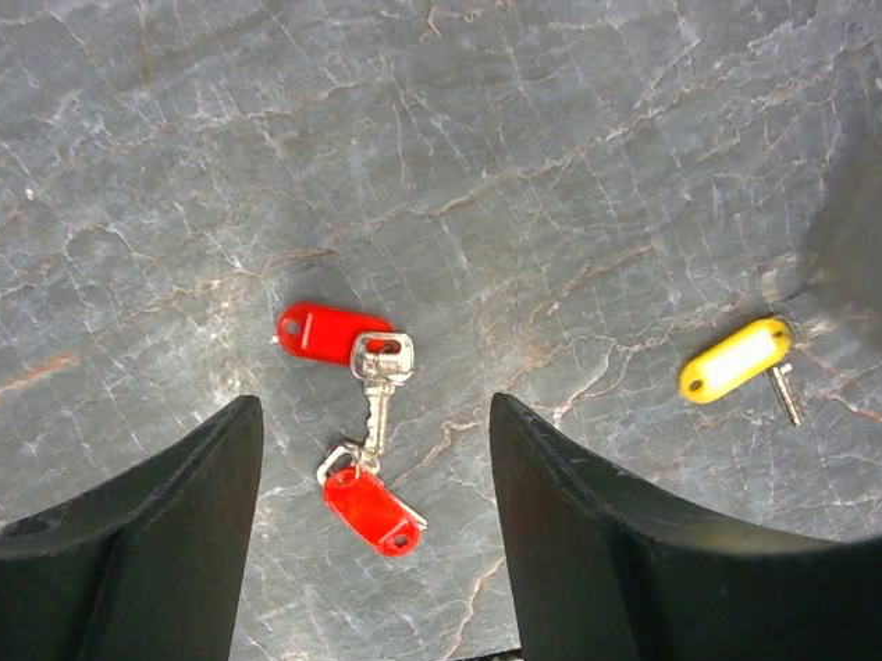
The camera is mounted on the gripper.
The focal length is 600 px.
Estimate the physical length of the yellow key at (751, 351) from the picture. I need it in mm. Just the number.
52
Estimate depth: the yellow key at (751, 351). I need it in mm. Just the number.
252
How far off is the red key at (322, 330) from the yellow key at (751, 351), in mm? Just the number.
180
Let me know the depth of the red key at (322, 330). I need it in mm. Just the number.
237
